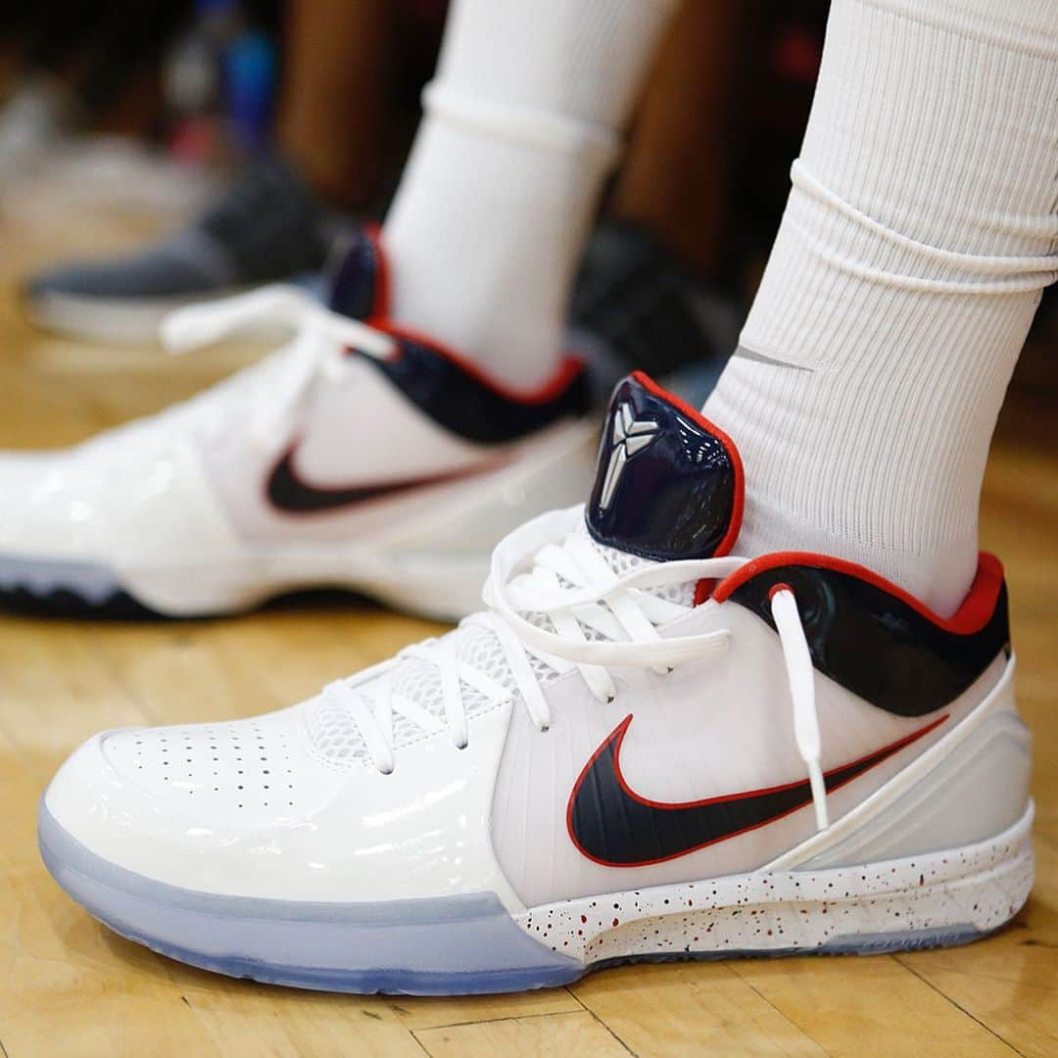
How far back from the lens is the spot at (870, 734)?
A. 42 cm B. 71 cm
B.

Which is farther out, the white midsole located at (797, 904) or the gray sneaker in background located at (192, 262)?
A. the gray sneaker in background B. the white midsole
A.

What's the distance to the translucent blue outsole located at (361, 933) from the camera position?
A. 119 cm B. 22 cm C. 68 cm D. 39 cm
C.

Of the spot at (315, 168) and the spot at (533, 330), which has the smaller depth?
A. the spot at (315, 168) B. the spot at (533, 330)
B.

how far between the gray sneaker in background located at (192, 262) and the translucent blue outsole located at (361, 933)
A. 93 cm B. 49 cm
A.

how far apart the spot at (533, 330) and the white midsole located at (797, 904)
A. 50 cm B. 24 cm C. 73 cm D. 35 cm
D.

